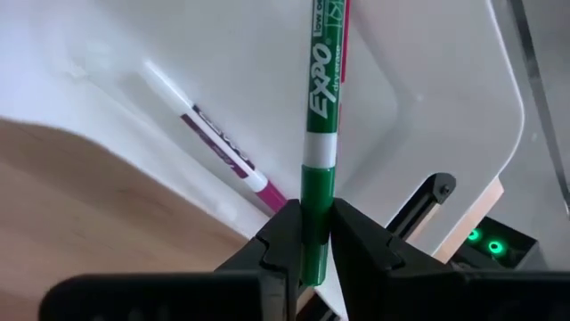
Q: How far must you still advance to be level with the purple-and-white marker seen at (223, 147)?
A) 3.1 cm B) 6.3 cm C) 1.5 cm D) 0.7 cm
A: B
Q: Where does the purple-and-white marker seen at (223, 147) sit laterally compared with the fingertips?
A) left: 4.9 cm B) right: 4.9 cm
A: A
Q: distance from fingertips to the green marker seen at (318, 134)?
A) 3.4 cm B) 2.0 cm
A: A
